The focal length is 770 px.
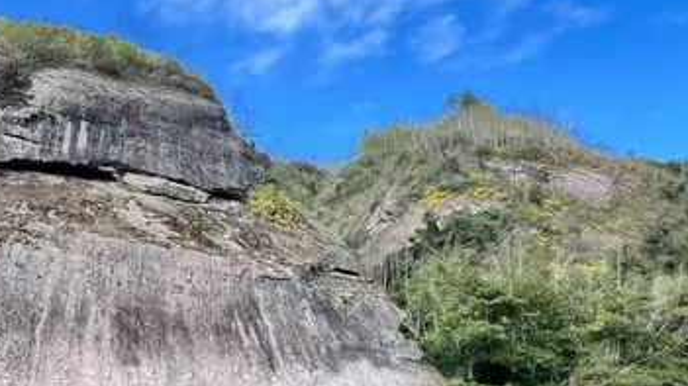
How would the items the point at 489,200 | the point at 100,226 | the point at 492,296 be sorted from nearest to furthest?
the point at 100,226 < the point at 492,296 < the point at 489,200

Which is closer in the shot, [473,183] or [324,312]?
[324,312]

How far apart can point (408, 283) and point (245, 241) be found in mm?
12167

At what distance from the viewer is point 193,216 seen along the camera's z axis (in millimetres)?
33568

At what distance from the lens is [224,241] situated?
107ft

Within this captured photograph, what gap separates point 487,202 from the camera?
209 feet

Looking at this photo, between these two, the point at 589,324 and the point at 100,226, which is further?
the point at 589,324

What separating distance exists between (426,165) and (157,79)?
36.1m

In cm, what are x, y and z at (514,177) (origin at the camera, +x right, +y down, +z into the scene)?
(1534, -132, 7097)

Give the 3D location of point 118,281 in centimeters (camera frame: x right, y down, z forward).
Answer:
(-815, 319, 2720)

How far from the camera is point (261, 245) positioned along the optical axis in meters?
33.7

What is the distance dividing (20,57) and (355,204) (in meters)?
43.0

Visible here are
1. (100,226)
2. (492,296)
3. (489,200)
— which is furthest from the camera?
(489,200)

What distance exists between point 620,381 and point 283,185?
2052 centimetres

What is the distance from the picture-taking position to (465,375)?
3483 centimetres

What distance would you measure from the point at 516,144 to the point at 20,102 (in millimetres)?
53417

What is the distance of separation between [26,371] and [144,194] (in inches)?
465

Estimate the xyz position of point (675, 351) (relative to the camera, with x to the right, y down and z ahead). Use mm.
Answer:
(16430, 7962, 38944)

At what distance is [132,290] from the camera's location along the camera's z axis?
89.2ft

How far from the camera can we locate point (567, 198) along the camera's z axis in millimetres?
68711

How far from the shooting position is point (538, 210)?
211 ft

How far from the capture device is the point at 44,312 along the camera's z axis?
25.0m
